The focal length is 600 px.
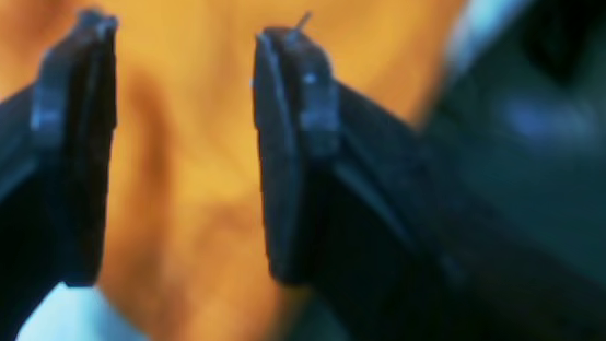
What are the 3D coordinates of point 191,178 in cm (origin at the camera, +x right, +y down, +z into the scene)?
(-3.2, 0.2, 16.7)

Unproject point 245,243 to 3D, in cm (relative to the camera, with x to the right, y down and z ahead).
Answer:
(-1.7, 2.1, 17.4)

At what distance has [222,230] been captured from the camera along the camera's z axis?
0.171 metres

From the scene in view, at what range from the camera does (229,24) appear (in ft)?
0.528

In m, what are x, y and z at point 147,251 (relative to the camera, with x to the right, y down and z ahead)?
(-0.044, 0.023, 0.165)

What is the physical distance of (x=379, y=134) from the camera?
0.275 ft

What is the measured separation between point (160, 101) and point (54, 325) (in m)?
0.067

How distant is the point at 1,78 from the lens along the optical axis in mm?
141

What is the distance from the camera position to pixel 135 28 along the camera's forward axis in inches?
6.07

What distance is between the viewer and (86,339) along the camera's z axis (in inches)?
6.28

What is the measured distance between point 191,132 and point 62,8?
4.9 cm

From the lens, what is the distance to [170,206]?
167 mm

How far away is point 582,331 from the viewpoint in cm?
6.0

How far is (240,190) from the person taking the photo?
17.2 cm
